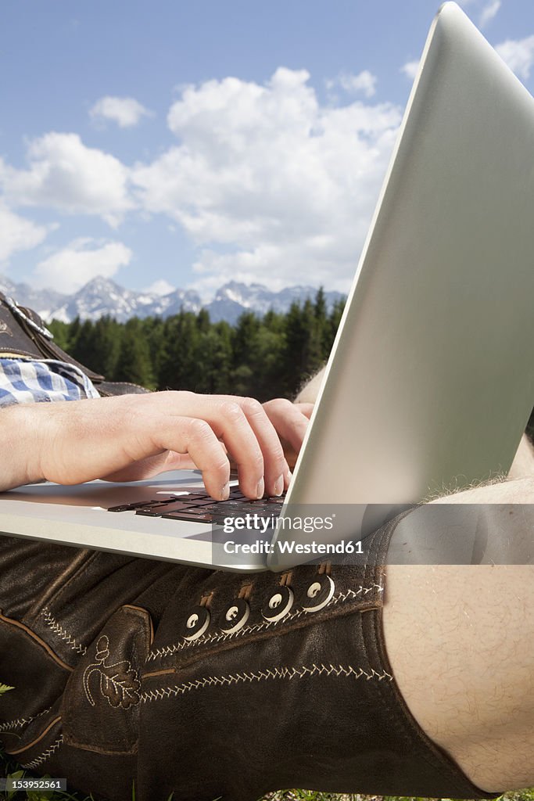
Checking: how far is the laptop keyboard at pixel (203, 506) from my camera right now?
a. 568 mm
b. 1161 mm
a
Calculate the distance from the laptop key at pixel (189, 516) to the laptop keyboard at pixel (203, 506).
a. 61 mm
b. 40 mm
b
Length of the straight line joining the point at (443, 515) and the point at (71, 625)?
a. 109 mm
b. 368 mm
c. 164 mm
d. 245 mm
d
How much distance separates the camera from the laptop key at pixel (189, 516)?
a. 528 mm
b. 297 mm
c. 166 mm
a
